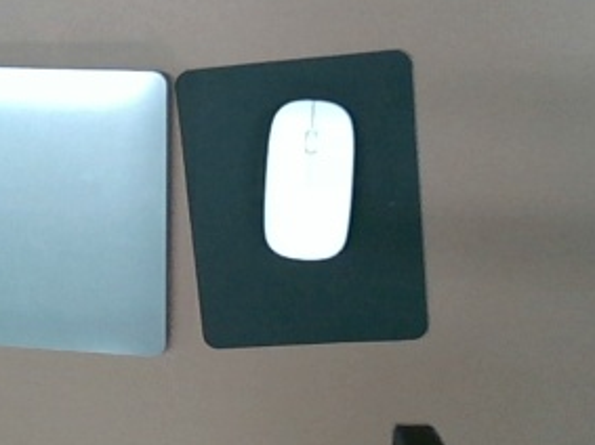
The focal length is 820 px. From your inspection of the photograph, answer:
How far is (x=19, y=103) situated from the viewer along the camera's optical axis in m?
0.560

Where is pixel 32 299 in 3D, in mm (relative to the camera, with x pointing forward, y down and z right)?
(599, 58, -199)

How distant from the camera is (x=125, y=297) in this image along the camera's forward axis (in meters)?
0.596

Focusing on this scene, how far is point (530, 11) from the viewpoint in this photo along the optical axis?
1.812 feet

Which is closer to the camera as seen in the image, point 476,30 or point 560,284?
point 476,30

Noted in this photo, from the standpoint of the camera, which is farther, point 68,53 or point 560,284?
point 560,284

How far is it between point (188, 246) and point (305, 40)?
0.171 m

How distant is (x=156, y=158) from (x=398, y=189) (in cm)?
17.1

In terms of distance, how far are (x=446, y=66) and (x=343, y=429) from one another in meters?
0.278

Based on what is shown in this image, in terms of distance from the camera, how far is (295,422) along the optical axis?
2.066ft

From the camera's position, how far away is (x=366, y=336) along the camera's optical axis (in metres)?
0.611

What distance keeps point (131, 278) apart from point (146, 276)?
0.011 meters

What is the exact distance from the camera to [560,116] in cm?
57.0

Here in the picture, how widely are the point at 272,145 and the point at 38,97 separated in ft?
0.556

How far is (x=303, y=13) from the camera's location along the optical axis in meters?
0.553

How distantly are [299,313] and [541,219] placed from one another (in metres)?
0.182

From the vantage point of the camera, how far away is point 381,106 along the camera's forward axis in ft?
1.863

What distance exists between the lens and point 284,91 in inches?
22.27

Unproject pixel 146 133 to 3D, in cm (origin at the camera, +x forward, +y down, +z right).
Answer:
(56.2, -6.3, -10.6)

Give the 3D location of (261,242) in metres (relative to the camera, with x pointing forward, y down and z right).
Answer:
(0.594, 0.014, -0.027)

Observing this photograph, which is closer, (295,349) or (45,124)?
(45,124)
